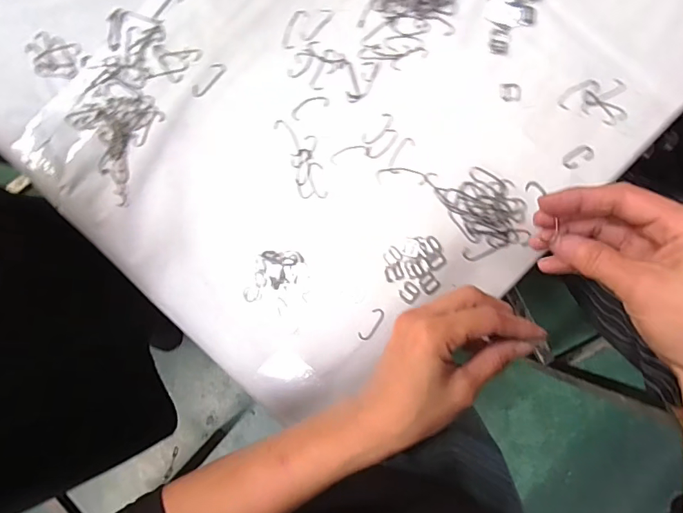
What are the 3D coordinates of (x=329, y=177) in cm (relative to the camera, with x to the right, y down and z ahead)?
(-1.2, -8.0, 45.9)

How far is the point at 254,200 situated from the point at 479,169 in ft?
0.743

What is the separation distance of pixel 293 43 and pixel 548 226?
1.079ft

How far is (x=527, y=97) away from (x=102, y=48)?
43.8cm

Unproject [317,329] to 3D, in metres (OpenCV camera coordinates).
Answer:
(-0.024, 0.073, 0.456)

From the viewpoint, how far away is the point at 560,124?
45.0 cm

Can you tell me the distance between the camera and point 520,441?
1193 millimetres

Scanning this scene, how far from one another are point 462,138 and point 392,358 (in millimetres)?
267

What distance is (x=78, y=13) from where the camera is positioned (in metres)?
0.478

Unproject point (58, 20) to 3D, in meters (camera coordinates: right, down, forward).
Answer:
(-0.298, -0.248, 0.480)

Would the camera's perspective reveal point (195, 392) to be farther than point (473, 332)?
Yes

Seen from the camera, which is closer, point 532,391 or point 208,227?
point 208,227

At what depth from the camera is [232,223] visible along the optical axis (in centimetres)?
45.7

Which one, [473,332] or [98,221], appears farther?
[98,221]

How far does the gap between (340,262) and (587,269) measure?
245 mm

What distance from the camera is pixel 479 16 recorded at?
45.5 cm

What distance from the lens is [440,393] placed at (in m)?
0.271

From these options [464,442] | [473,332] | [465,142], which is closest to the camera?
[473,332]

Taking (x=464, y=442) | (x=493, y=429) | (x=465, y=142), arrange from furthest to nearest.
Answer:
(x=493, y=429)
(x=464, y=442)
(x=465, y=142)

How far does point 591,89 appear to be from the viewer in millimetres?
449

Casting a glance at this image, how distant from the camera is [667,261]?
23.4cm

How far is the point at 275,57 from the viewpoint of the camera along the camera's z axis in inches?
18.39

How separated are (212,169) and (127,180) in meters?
0.088
